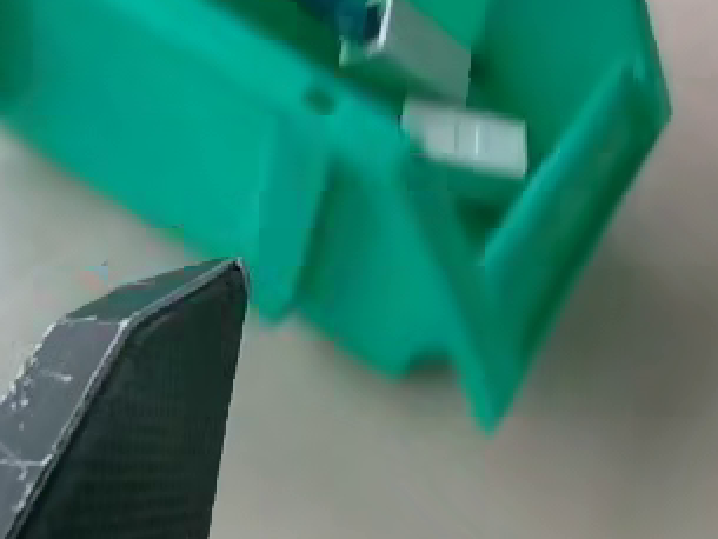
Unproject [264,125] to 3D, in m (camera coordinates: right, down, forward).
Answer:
(-0.018, -0.029, 0.189)

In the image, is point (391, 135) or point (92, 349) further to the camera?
point (391, 135)

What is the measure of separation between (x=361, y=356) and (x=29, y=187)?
0.304 ft

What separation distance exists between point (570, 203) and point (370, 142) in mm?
70

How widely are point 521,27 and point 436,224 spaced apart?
0.386 feet

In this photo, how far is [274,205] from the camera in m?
0.203

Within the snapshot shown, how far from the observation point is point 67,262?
0.228 metres

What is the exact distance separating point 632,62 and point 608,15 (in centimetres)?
1.8

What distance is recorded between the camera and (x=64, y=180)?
245 mm

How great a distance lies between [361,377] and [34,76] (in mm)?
106

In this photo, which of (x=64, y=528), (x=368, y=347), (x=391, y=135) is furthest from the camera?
(x=368, y=347)

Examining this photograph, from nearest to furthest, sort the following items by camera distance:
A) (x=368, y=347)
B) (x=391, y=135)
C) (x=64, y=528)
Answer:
(x=64, y=528), (x=391, y=135), (x=368, y=347)

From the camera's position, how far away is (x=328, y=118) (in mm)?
175

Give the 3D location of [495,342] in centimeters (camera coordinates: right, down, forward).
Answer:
(2.9, 1.5, 19.8)

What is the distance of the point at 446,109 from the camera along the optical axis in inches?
10.49

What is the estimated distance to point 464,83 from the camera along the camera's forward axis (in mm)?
279

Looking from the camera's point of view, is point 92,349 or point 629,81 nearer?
point 92,349

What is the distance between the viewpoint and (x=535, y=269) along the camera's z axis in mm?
212

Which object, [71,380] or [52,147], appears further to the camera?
[52,147]

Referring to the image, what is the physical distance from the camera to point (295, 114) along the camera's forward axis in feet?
0.583

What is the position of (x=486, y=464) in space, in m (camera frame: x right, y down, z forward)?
(0.029, 0.044, 0.210)

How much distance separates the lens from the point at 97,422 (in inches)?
2.76

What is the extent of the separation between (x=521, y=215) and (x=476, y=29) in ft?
0.325
